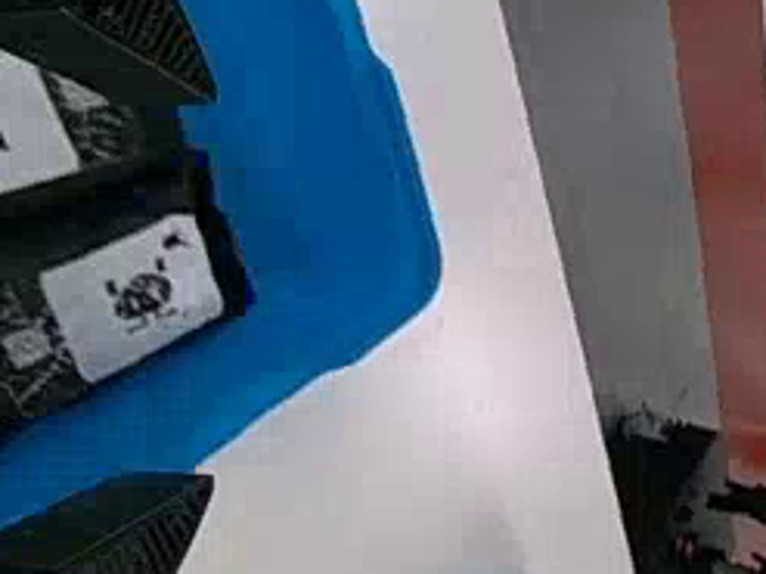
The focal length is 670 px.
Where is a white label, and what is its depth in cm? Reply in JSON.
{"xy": [134, 296], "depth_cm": 27.7}
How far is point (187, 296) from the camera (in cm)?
29.7
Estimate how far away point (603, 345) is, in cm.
212.9
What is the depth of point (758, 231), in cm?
305.8
